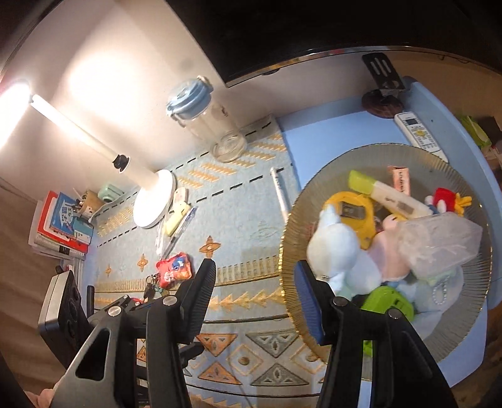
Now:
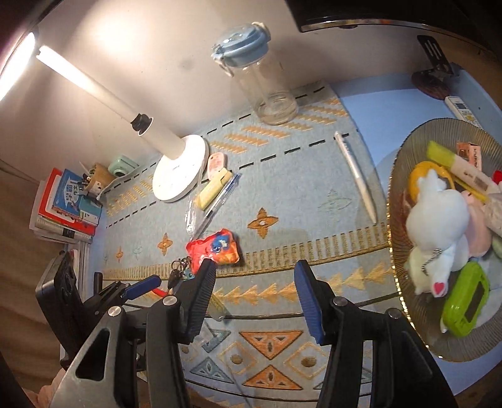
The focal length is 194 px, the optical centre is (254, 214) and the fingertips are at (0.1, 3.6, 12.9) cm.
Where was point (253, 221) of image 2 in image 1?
[203, 246]
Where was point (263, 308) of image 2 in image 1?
[208, 315]
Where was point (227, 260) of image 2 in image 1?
[182, 277]
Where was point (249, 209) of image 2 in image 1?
[201, 236]
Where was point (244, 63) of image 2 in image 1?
[192, 116]
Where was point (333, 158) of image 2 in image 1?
[267, 193]
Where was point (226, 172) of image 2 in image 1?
[185, 205]
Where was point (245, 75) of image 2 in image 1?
[195, 125]
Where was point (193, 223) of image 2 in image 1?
[160, 247]
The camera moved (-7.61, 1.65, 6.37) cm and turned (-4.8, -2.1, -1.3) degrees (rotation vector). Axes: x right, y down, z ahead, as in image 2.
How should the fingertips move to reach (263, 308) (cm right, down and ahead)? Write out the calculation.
Match in image 1: (208, 315)
Lens distortion: too large to triangulate
Depth ≈ 22.3 cm
Right of the camera ≈ 1.1 cm
Down from the camera ≈ 11.8 cm
Offset = (right, down, depth) - fingertips = (1.1, 11.8, 22.3) - (0.1, 3.6, 12.9) = (1.0, 8.2, 9.4) cm
If I closed now, would that point be between the fingertips? no
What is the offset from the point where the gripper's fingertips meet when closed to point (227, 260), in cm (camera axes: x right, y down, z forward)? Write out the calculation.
Match in image 1: (182, 277)
Lens distortion: too large to triangulate
Depth ≈ 24.6 cm
Right of the camera ≈ -3.5 cm
Down from the camera ≈ 6.0 cm
Offset = (right, down, depth) - fingertips = (-3.5, 6.0, 24.6) - (0.1, 3.6, 12.9) = (-3.6, 2.4, 11.7) cm
If I closed now, would that point be between the fingertips? no
